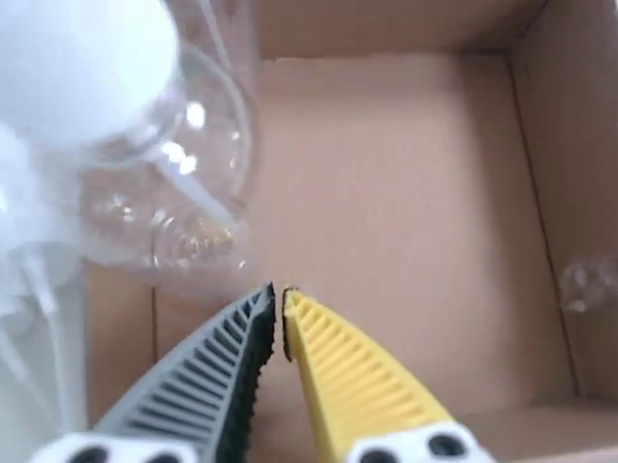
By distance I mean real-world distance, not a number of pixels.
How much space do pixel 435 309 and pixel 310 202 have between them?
0.230 feet

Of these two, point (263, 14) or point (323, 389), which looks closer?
point (323, 389)

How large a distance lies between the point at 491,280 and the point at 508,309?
0.014 metres

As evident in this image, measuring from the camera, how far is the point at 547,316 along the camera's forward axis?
18.5 cm

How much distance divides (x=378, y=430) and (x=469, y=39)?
0.621 ft

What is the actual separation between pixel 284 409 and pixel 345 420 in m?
0.084

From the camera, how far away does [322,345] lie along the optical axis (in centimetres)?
11.2

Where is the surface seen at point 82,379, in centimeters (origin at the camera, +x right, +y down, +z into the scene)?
(-8.3, 5.3, 15.9)

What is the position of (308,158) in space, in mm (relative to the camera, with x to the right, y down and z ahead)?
(-1, -34, 197)

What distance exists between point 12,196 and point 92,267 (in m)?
0.041

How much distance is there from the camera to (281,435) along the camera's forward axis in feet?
0.530

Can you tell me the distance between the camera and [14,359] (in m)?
0.157

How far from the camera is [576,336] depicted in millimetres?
178

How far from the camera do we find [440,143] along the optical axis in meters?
0.205

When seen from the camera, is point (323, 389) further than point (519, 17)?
No

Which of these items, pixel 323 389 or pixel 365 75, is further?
pixel 365 75

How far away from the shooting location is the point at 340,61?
0.693 ft

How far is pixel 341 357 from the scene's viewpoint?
10.7 centimetres

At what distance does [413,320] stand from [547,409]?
0.192ft

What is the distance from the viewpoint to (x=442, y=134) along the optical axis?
8.11 inches

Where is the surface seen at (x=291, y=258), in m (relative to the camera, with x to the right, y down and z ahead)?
(-0.008, 0.011, 0.183)
